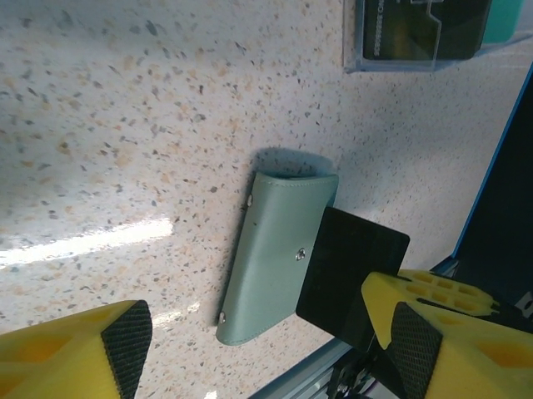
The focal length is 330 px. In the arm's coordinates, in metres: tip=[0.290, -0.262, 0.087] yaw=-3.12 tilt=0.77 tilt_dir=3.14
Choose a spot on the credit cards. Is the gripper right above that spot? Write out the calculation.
Credit cards: pixel (420, 29)
Where the gripper would land: (150, 217)
Offset right in the image ~ 0.141 m
Offset up in the image ~ 0.073 m
Image right, in the arm's axes = (cos(yaw), sin(yaw)) = (cos(-3.12), sin(-3.12)) = (-1.000, -0.022)
Image up, in the arm's axes = (-sin(yaw), cos(yaw)) = (0.022, -1.000)
Move = offset right * image right + offset up * image up = 0.141 * (-1.000, -0.022) + 0.073 * (0.022, -1.000) = (-0.139, -0.076) m
Target = tip + move = (0.290, -0.262) + (-0.139, -0.076) = (0.151, -0.338) m
Distance to move = sqrt((-0.139)**2 + (-0.076)**2) = 0.158 m
Lined up (within 0.02 m)? 0.158 >= 0.02, so no
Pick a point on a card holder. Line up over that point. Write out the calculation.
Card holder: pixel (271, 258)
Where the gripper would land: (150, 217)
Offset right in the image ~ 0.057 m
Offset up in the image ~ -0.044 m
Image right, in the arm's axes = (cos(yaw), sin(yaw)) = (cos(-3.12), sin(-3.12)) = (-1.000, -0.022)
Image up, in the arm's axes = (-sin(yaw), cos(yaw)) = (0.022, -1.000)
Move = offset right * image right + offset up * image up = 0.057 * (-1.000, -0.022) + (-0.044) * (0.022, -1.000) = (-0.058, 0.043) m
Target = tip + move = (0.290, -0.262) + (-0.058, 0.043) = (0.232, -0.219) m
Distance to move = sqrt((-0.058)**2 + 0.043**2) = 0.072 m
Lined up to begin with (within 0.02 m)? 0.072 >= 0.02, so no
